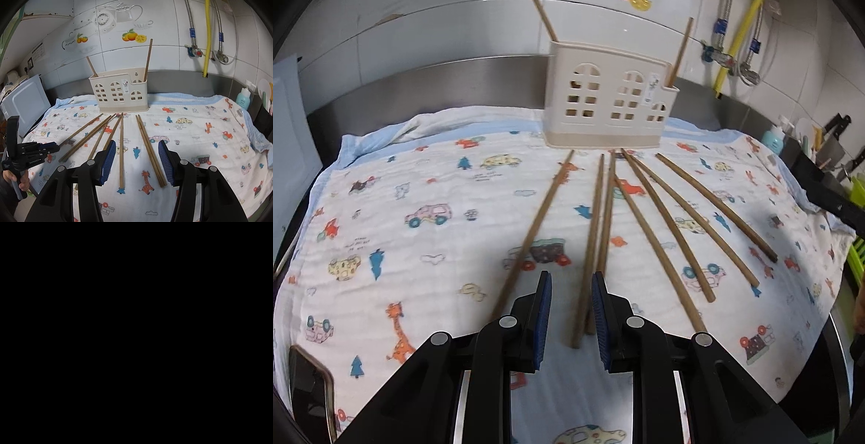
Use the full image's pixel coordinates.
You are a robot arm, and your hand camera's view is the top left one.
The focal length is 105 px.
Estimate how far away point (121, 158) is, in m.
0.228
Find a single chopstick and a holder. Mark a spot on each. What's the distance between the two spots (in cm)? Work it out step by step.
Single chopstick: at (121, 150), depth ≈ 24.7 cm
Holder: at (119, 91), depth ≈ 33.4 cm
Gap across the image ≈ 16.3 cm
Depth gap = 33.4 - 24.7 = 8.7 cm
Straight-line distance = √(gap across the image² + depth gap²) = √(16.3² + 8.7²) = 18.5 cm
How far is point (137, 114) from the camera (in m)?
0.364
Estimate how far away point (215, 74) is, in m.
0.359
